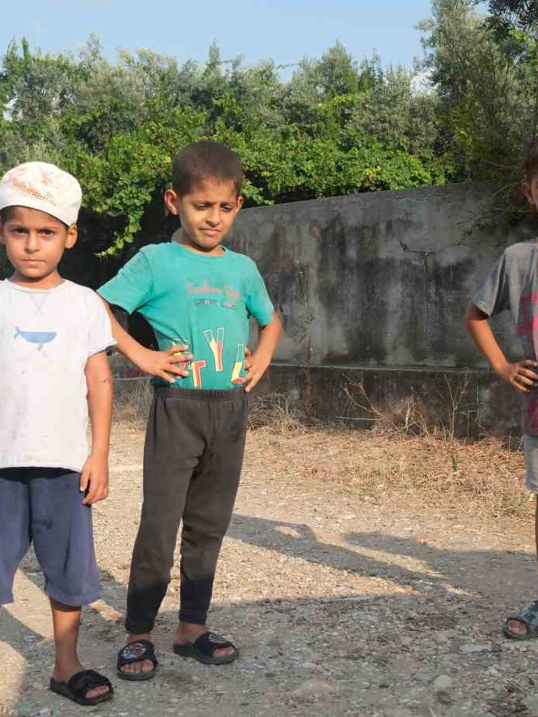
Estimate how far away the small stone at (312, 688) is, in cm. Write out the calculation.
Edges: (294, 695), (332, 684)
Physical size ≈ 12.1 cm
Size in pixels = √((332 - 294)² + (695 - 684)²) = 40 px
Focal length ≈ 990 px
Depth = focal length × physical size / size in pixels = 990 × 12.1 / 40 = 299.5 cm
